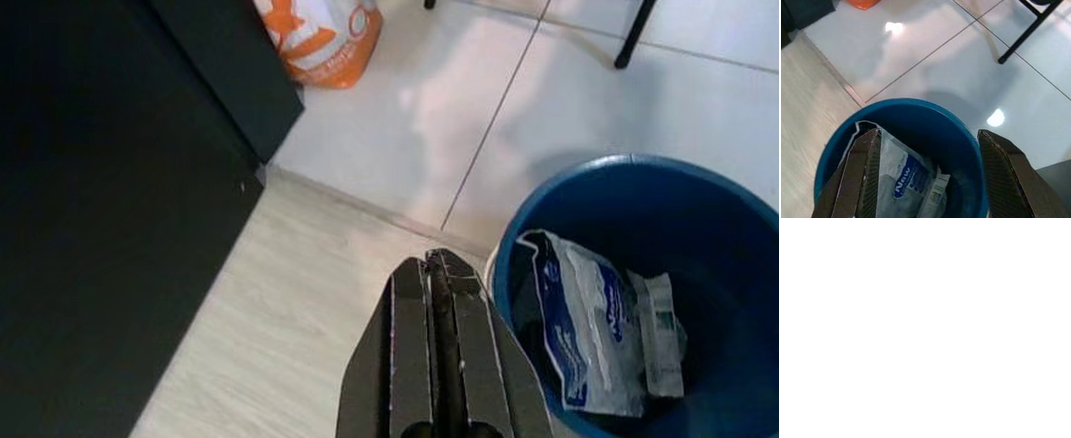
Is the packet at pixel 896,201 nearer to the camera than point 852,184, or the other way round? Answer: point 852,184
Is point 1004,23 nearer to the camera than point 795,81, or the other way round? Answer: point 795,81
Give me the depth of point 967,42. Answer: approximately 91.5 centimetres
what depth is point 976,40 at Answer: approximately 92.2 centimetres
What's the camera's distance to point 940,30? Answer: approximately 92.3 centimetres
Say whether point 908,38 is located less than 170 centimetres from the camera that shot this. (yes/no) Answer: yes
